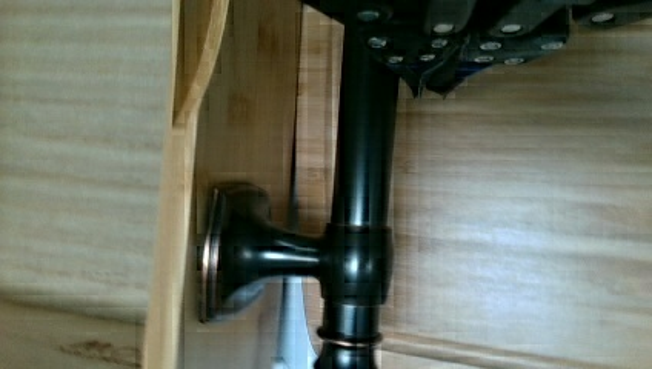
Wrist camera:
Seen from the camera, the point at (468, 146) lies at a depth of 8.2 in.
The point at (428, 186) sits 8.4 in from the camera.
The Euclidean distance from the point at (428, 186) to the point at (468, 146) measures 1.0 in.
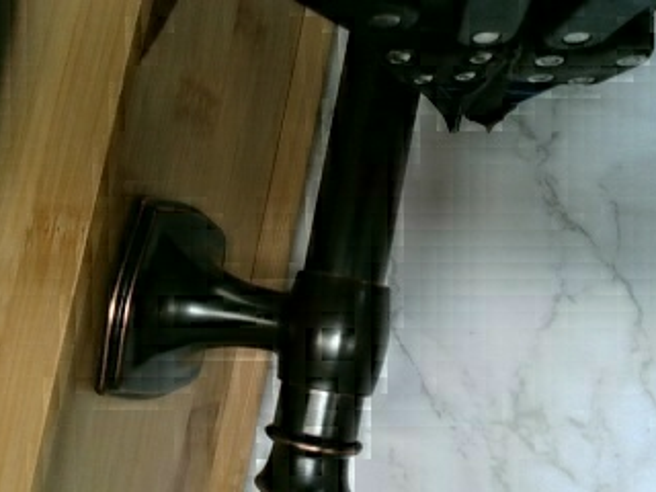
Seen from the camera, the point at (441, 384) lies at a depth of 13.6 in.
The point at (572, 339) sits 13.0 in from the camera.
The Euclidean distance from the point at (599, 128) to the point at (441, 384) measures 6.4 in.
